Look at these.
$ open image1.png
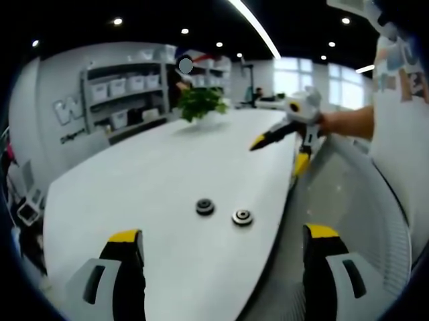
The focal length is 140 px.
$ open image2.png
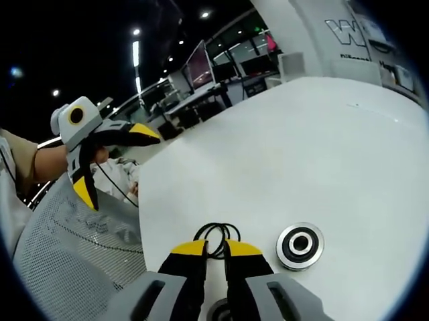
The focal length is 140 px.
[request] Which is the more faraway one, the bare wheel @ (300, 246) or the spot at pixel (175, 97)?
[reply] the spot at pixel (175, 97)
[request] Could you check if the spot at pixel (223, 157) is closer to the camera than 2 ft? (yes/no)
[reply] yes
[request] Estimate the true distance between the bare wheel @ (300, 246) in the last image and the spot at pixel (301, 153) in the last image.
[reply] 0.5 ft
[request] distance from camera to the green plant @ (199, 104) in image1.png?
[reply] 2.8 ft
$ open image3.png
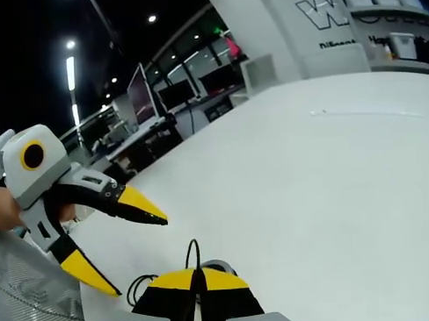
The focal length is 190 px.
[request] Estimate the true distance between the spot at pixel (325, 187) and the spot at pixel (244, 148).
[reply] 0.7 ft
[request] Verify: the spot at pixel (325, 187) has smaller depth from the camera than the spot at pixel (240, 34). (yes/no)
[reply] yes
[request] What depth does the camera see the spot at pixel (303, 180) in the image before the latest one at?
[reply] 0.5 ft
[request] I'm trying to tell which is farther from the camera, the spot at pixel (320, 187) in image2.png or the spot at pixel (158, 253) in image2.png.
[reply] the spot at pixel (158, 253) in image2.png
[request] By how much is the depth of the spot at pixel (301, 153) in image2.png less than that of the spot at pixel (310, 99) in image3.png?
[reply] 1.0 ft
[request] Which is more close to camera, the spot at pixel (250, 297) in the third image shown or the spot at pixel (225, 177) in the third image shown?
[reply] the spot at pixel (250, 297) in the third image shown
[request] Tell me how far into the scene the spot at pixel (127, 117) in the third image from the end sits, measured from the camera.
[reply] 6.2 ft
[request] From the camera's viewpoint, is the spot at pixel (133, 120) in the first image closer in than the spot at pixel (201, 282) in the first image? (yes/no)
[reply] no
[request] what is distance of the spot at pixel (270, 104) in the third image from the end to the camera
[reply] 9.3 ft
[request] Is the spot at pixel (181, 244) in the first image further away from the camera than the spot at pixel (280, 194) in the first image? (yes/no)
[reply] no
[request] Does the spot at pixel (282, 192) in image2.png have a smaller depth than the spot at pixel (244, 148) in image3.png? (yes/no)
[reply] yes
